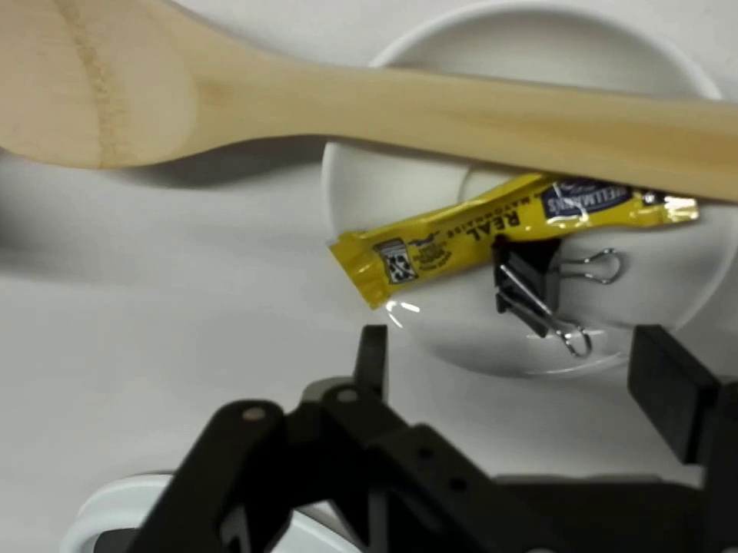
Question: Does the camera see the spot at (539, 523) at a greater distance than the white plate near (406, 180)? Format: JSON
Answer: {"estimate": false}

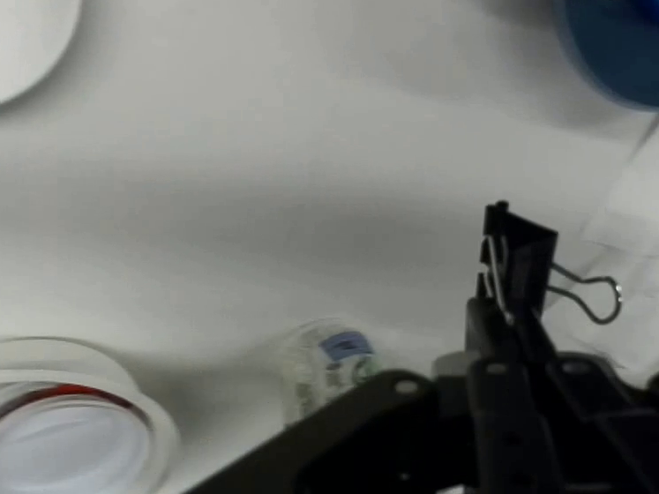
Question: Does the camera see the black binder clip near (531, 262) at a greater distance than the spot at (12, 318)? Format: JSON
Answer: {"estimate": false}

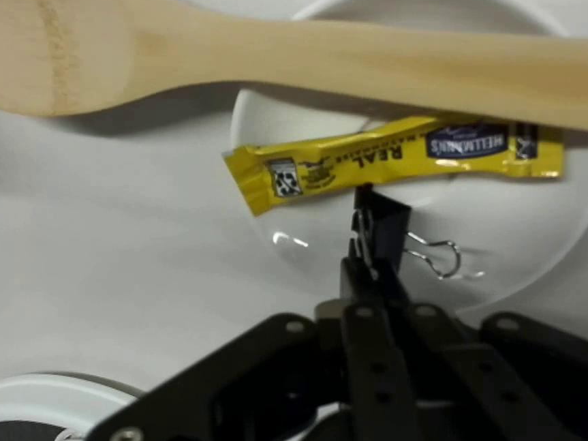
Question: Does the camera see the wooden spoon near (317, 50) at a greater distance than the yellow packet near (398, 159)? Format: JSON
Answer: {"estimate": false}

